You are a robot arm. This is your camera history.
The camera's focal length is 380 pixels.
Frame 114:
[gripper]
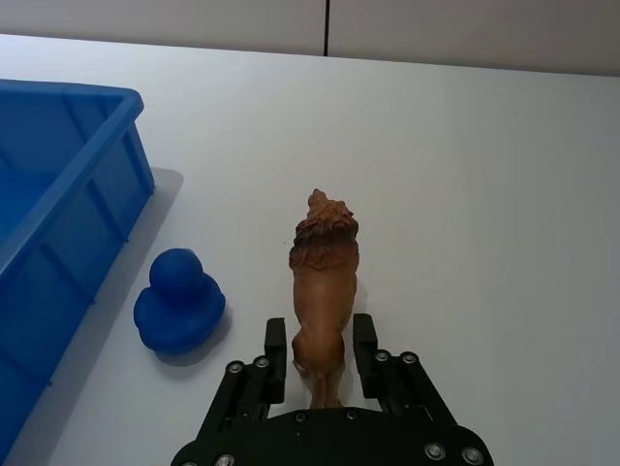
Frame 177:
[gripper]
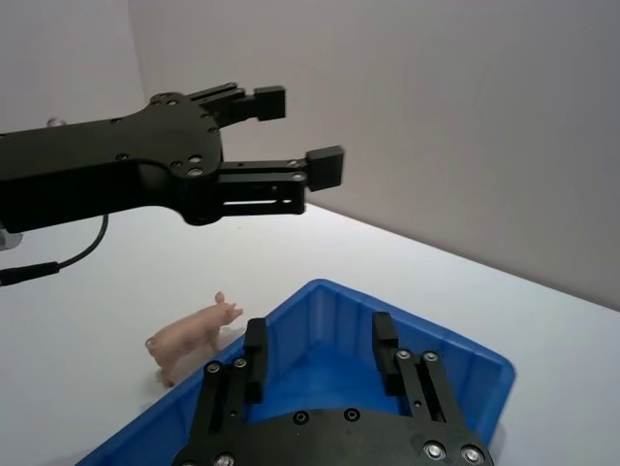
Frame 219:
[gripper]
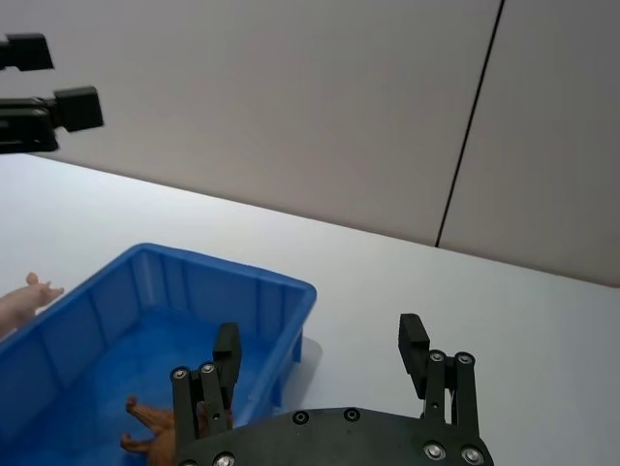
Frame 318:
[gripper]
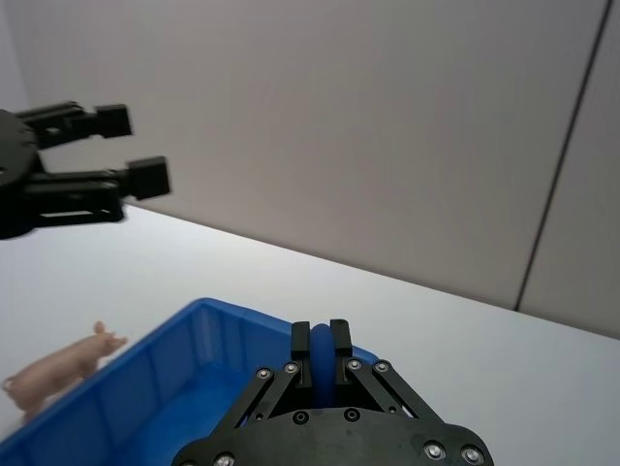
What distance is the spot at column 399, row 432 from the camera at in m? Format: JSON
{"estimate_m": 0.104}
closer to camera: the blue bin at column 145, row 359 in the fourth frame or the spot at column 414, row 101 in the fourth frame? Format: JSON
{"estimate": "blue bin at column 145, row 359 in the fourth frame"}
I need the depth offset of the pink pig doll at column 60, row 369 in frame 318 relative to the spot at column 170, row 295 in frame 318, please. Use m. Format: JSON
{"estimate_m": -0.172}
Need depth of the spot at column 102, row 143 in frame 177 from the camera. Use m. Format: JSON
{"estimate_m": 0.165}
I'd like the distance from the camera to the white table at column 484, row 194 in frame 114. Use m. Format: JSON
{"estimate_m": 0.286}
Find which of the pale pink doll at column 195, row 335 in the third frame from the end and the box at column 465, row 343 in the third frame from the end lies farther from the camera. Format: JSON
{"estimate": "pale pink doll"}
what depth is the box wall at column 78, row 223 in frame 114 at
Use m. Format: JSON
{"estimate_m": 0.199}
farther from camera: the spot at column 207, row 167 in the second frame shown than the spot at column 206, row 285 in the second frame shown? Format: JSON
{"estimate": false}
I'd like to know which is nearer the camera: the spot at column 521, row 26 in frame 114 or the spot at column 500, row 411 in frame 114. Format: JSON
{"estimate": "spot at column 500, row 411 in frame 114"}
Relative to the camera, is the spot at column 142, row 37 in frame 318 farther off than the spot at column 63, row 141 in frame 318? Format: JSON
{"estimate": true}
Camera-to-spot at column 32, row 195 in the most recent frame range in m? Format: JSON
{"estimate_m": 0.159}
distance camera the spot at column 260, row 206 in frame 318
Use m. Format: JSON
{"estimate_m": 0.602}
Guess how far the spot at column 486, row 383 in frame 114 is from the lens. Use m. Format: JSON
{"estimate_m": 0.192}
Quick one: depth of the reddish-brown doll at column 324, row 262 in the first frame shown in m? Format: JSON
{"estimate_m": 0.171}
